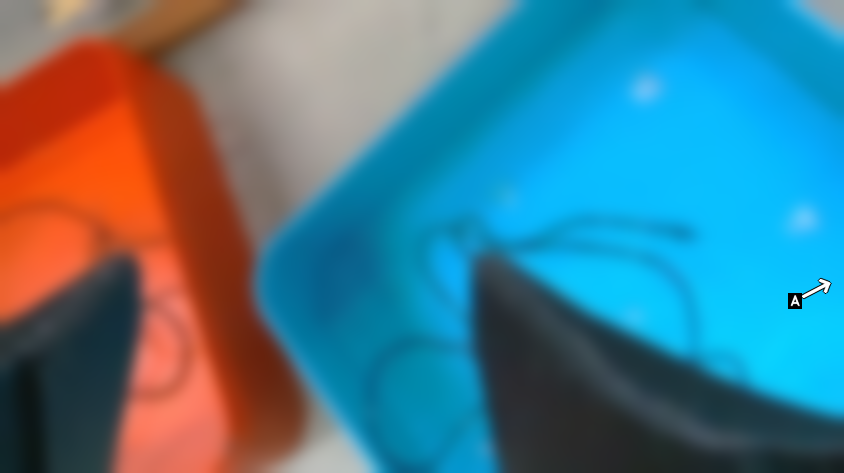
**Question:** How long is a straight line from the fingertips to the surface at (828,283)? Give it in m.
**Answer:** 0.194 metres

